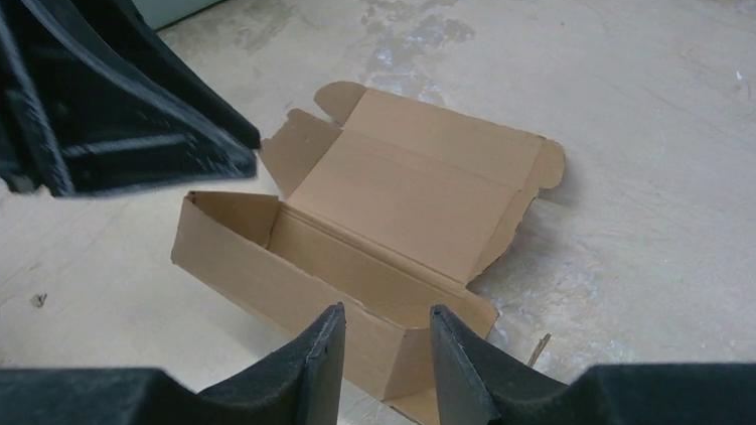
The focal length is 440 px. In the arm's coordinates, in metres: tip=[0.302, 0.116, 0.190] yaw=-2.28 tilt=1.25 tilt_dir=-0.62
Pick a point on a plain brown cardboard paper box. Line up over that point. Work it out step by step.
Plain brown cardboard paper box: at (411, 182)
Where the gripper would land: (453, 364)
Offset right in the image ≈ -0.027 m
Offset up in the image ≈ 0.148 m
Image right, in the arm's axes = (cos(yaw), sin(yaw)) = (cos(-2.28), sin(-2.28)) = (-0.651, -0.759)
Image up, in the arm's axes = (-sin(yaw), cos(yaw)) = (0.759, -0.651)
Move = offset right × image right + offset up × image up = -0.027 × (-0.651, -0.759) + 0.148 × (0.759, -0.651) = (0.130, -0.076) m
Goal = tip + move = (0.302, 0.116) + (0.130, -0.076) = (0.432, 0.040) m
Distance to move = √(0.130² + (-0.076)²) = 0.151 m
Already lined up (within 0.02 m)? 0.151 ≥ 0.02, so no
